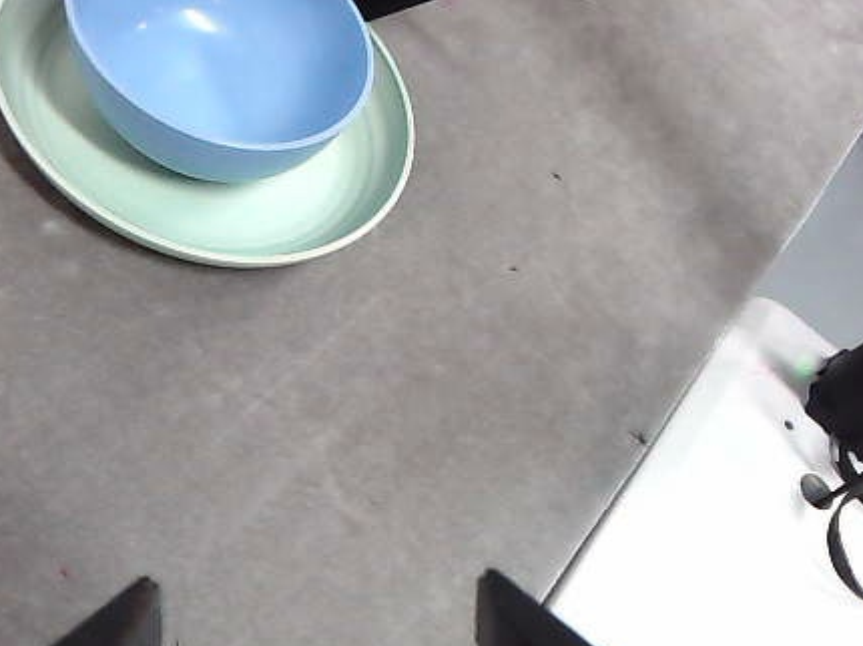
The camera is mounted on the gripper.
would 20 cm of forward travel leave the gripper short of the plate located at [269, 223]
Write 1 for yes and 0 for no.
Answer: 1
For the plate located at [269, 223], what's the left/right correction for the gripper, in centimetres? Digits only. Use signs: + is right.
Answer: -2.5
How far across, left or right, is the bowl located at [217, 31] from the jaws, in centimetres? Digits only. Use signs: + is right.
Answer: -5.3
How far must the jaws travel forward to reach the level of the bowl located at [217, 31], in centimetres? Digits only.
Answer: 38.3
